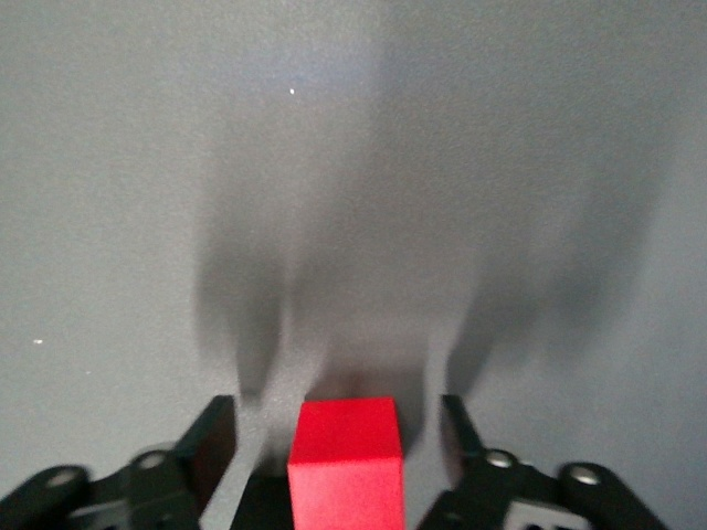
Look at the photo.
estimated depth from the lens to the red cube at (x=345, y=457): 126 mm
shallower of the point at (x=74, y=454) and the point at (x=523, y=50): The point at (x=523, y=50)
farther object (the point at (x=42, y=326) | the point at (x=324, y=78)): The point at (x=42, y=326)
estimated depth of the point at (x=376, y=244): 145 mm
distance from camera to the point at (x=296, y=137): 137 mm
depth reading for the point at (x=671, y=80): 131 mm
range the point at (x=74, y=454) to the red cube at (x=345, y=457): 115 mm
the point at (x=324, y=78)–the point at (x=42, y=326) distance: 133 mm
